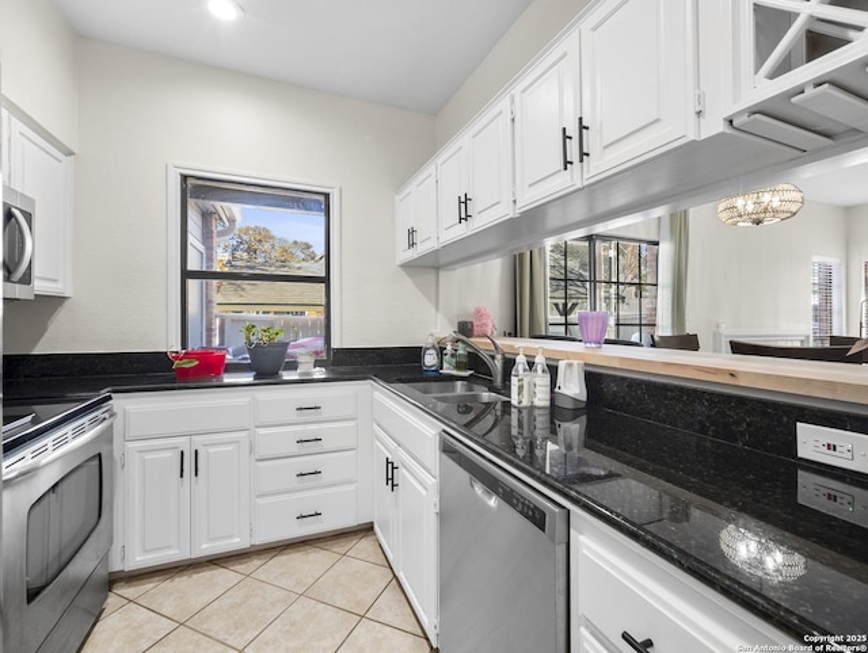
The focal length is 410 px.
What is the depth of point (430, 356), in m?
2.605
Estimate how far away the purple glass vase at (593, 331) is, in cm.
181.8
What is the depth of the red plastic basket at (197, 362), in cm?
236.3
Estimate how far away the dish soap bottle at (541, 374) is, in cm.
154.9
